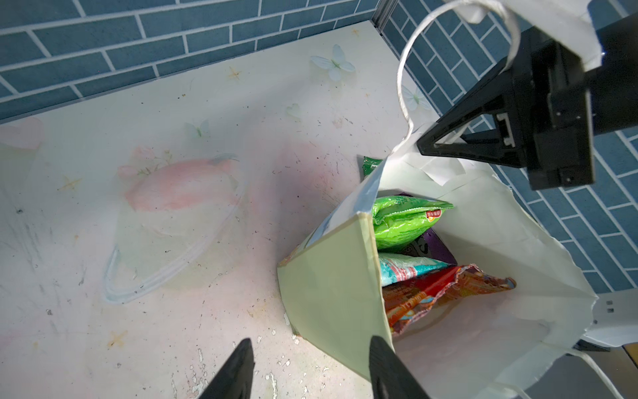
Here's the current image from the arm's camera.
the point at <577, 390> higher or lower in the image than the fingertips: lower
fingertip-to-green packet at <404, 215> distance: 16.9 cm
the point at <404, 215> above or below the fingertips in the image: above
